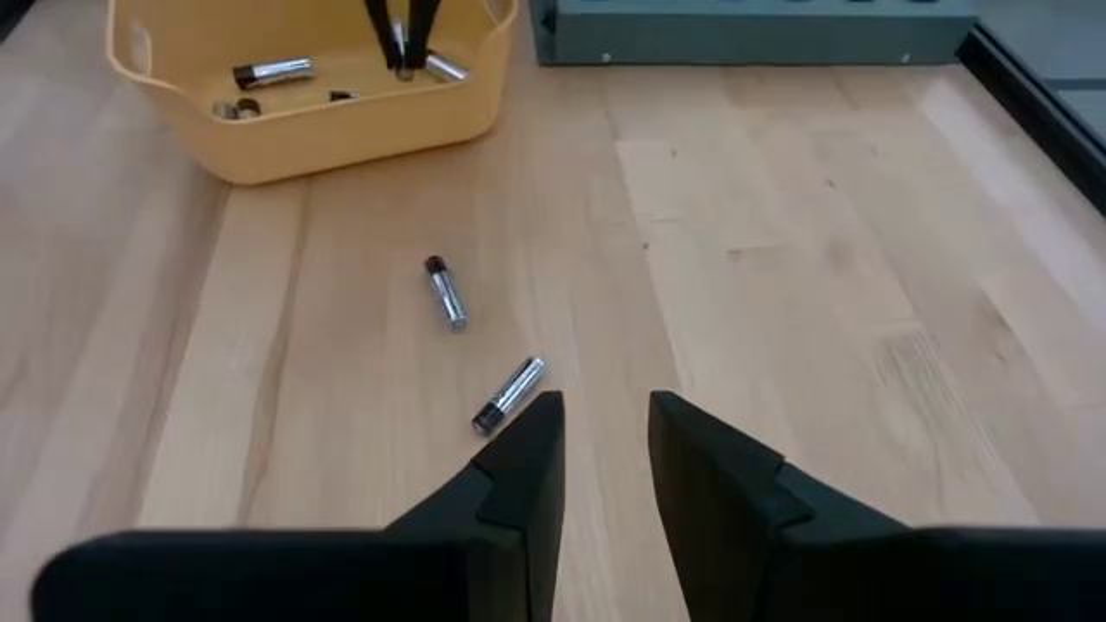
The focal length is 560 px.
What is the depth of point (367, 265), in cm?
30.0
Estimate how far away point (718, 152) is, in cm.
36.8
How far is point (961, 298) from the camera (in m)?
0.311
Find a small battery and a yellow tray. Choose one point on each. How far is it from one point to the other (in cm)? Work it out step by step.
Small battery: at (521, 386), depth ≈ 25.9 cm
Yellow tray: at (178, 42), depth ≈ 33.3 cm
Offset across the image ≈ 28.7 cm
Depth offset = 33.3 - 25.9 = 7.4 cm
Distance = √(offset across the image² + depth offset²) = √(28.7² + 7.4²) = 29.6 cm
